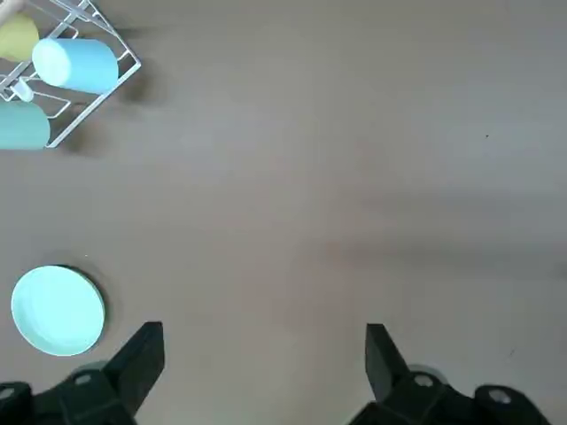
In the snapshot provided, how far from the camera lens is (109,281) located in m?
0.671

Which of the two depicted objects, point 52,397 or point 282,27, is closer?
point 52,397

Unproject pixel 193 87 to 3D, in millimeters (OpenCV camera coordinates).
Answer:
(-161, -229, 602)

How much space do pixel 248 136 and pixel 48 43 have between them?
31.1cm

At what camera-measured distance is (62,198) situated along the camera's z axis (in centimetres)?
65.3

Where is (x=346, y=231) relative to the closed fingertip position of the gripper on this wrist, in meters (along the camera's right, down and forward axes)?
(0.119, -0.025, 0.463)

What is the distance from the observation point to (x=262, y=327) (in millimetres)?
661

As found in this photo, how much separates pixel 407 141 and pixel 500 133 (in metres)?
0.153

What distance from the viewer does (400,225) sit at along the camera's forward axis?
61.1cm

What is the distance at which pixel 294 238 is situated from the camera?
629 millimetres

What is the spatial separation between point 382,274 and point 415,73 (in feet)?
1.154

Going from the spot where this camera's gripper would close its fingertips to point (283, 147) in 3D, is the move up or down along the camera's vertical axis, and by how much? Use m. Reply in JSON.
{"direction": "up", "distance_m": 0.174}

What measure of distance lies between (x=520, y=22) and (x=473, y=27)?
7.2 cm

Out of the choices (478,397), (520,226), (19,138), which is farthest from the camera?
(520,226)

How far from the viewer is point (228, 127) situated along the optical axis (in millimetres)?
608

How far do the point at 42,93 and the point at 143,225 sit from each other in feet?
0.934

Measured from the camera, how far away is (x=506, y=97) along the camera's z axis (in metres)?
0.565

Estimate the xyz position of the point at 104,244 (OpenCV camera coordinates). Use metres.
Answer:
(-0.348, 0.053, 0.661)

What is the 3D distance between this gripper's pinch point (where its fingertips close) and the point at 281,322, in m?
0.522

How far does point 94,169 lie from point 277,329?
460 mm

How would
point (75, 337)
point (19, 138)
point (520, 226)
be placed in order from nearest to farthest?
point (19, 138), point (520, 226), point (75, 337)

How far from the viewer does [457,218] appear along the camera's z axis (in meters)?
0.601

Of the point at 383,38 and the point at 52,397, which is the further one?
the point at 383,38

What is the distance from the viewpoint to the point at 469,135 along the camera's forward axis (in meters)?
0.578

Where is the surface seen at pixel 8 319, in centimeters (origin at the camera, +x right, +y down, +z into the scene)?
(-57.0, 21.0, 70.2)

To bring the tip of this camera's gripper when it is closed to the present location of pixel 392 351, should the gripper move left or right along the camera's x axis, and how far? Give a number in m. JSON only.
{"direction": "right", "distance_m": 0.044}

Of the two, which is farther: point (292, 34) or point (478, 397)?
point (292, 34)
